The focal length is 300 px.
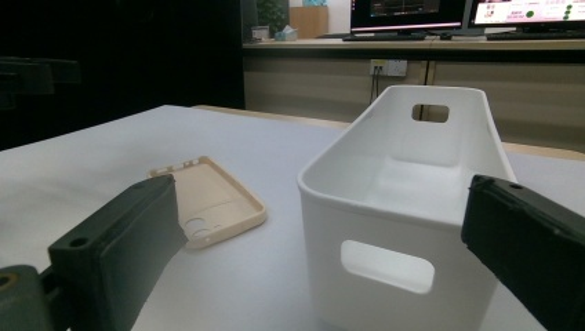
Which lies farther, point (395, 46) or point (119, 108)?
point (119, 108)

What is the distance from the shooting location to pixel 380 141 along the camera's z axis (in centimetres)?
32.9

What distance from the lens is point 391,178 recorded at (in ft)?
1.125

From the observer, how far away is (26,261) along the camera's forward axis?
0.249 m

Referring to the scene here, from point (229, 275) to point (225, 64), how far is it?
1.411 m

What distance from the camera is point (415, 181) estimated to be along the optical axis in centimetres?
33.6

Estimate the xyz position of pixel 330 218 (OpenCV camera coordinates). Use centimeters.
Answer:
(1.8, 2.5, 13.8)

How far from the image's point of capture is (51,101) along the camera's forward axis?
1212mm

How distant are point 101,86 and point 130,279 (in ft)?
5.257

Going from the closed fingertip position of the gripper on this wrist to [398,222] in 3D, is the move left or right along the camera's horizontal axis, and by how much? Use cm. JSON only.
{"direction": "right", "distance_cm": 3.5}

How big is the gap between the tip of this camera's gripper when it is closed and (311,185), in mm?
55

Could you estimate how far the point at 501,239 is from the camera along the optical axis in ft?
0.250

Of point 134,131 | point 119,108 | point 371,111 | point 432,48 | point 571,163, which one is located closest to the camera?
point 371,111

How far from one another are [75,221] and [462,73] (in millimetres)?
1496

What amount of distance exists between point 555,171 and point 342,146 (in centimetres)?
31.7

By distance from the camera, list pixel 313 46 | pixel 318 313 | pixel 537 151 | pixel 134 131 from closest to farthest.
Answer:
pixel 318 313 → pixel 537 151 → pixel 134 131 → pixel 313 46

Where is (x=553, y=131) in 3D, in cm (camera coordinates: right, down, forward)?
(110.8, -14.0, 125.8)

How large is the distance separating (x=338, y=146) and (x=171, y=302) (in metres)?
0.155

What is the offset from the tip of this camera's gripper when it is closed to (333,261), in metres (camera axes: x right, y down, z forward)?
(0.012, 0.042, 0.038)

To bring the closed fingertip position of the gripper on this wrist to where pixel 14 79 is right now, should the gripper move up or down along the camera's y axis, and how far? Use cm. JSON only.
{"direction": "up", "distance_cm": 7.3}

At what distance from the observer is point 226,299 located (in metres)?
0.204

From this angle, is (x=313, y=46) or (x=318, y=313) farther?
(x=313, y=46)

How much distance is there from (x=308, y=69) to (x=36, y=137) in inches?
50.09

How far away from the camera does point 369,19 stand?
1734mm

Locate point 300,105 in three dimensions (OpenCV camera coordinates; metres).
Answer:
(0.047, -0.347, 1.761)

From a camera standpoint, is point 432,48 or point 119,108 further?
point 119,108

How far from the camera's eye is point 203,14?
142.5 centimetres
